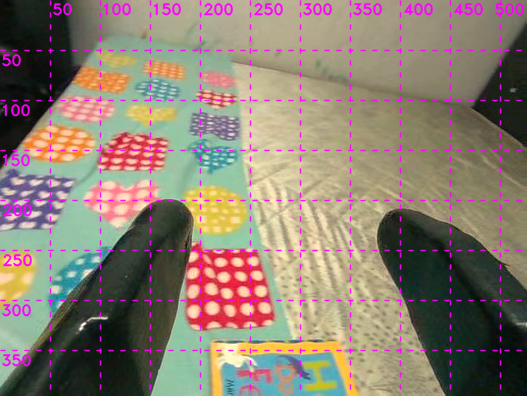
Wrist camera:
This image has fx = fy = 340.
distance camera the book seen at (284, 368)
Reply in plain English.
The estimated depth of the book seen at (284, 368) from the camera is 43.2 cm.
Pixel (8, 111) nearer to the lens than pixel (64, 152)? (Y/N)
N
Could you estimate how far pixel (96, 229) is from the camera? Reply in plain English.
The photo places pixel (96, 229) at a depth of 54.0 cm.
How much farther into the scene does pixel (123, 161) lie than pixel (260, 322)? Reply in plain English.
The extra depth of pixel (123, 161) over pixel (260, 322) is 20.8 cm.
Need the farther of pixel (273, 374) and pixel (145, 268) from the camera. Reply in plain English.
Comparing how far pixel (273, 374) and pixel (145, 268) are from the camera, the farther is pixel (273, 374).
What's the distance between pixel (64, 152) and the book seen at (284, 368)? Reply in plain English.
Pixel (64, 152) and the book seen at (284, 368) sit about 57.8 cm from each other.
